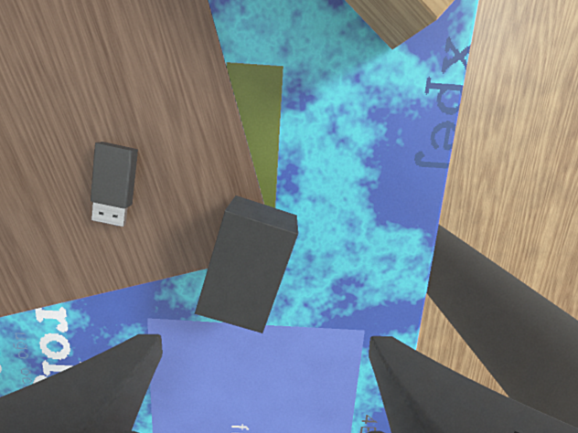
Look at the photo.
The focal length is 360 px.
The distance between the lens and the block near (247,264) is 14 cm.
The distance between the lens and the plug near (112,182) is 16 cm.
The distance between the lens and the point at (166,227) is 17 cm.
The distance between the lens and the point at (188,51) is 15 cm.
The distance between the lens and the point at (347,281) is 18 cm.
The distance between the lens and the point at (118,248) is 17 cm.
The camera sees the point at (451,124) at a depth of 16 cm.
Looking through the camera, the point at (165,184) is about 16 cm away.
